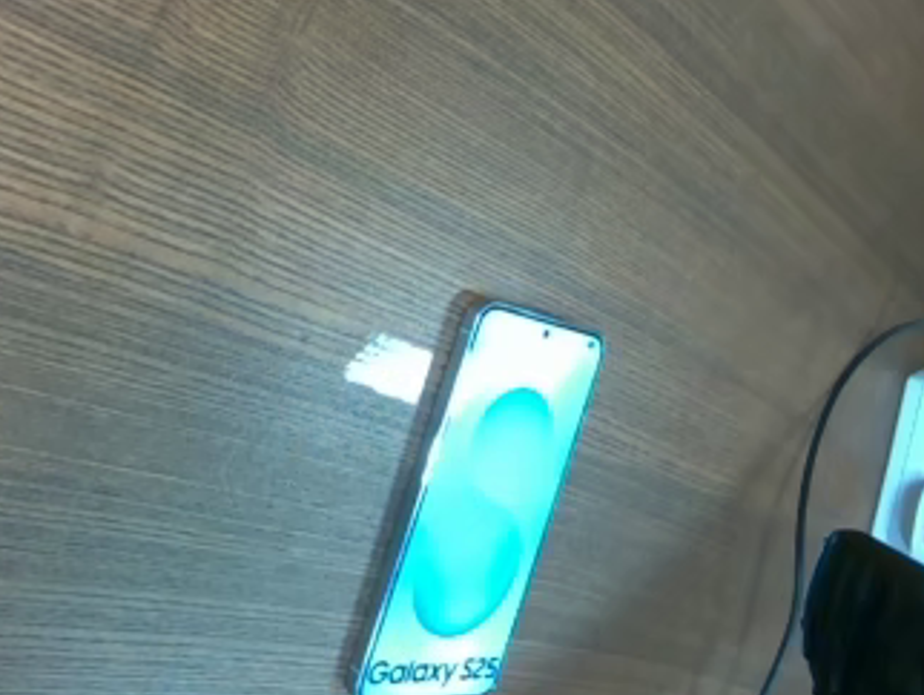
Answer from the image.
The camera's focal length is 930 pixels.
Q: Along the tool's pointing axis, how far past the tip is the phone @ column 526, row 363?
Options: 33 centimetres | 21 centimetres
A: 21 centimetres
Q: Align with the phone: left or right?
Options: right | left
A: right
